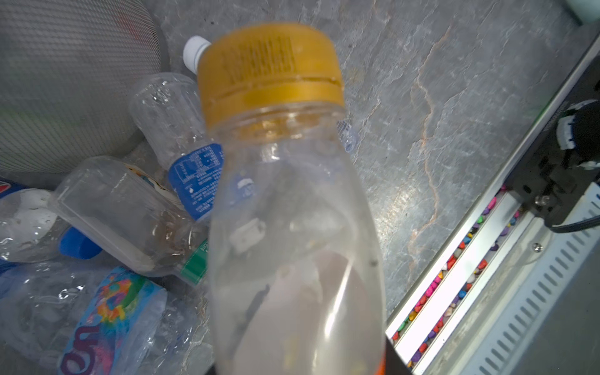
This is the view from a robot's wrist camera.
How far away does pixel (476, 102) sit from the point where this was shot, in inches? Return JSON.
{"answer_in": 9.6}

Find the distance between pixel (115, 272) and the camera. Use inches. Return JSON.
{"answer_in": 7.7}

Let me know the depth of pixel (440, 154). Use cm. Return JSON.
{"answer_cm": 24.1}

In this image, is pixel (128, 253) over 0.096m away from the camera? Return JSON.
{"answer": true}

